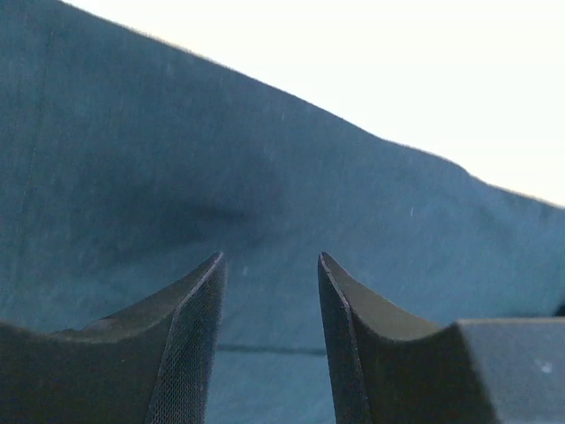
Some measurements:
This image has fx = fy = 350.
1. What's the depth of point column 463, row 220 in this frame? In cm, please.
~22.5 centimetres
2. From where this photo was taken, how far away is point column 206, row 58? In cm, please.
~13.8 centimetres
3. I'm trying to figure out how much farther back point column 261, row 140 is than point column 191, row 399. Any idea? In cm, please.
~6.1 centimetres
